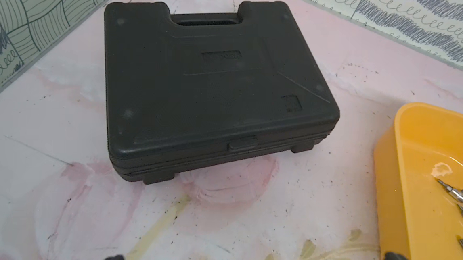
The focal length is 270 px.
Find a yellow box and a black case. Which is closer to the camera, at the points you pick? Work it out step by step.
Yellow box: at (434, 141), depth ≈ 35.4 cm
Black case: at (216, 89), depth ≈ 26.9 cm
Compare the depths: 26.9 < 35.4
Closer: black case
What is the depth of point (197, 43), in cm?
29.6
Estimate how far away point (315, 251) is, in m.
0.27
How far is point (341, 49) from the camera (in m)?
0.44
